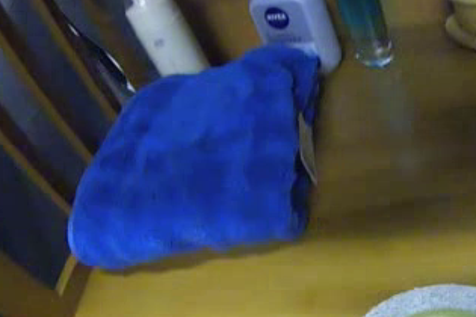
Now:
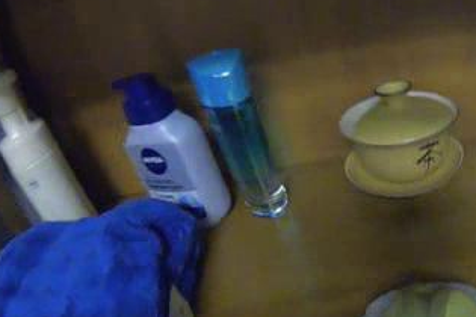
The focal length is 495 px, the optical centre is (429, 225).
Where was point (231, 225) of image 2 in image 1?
[343, 74]
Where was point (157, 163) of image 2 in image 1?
[280, 19]
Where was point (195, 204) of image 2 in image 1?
[313, 54]
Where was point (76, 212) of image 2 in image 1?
[196, 67]
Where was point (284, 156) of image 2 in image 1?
[392, 18]
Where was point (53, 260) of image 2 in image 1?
[183, 101]
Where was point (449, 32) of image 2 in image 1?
out of view
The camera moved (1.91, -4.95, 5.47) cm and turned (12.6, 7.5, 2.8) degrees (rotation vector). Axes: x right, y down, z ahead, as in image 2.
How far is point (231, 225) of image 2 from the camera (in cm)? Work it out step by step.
Same point in image 1: (343, 74)
Lens distortion: too large to triangulate
Estimated depth ≈ 35.9 cm
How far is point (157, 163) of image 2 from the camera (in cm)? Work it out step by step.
Same point in image 1: (280, 19)
Lens distortion: too large to triangulate
Estimated depth ≈ 31.1 cm
